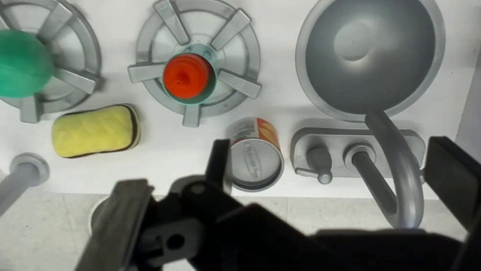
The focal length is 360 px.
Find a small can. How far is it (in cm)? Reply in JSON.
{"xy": [258, 164], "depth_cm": 39.0}
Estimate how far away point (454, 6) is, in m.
0.41
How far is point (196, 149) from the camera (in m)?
0.46
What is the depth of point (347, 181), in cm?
47.7
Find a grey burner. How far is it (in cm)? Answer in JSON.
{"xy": [192, 19], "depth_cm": 40.0}
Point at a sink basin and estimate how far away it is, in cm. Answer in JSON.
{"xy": [371, 37], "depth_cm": 41.8}
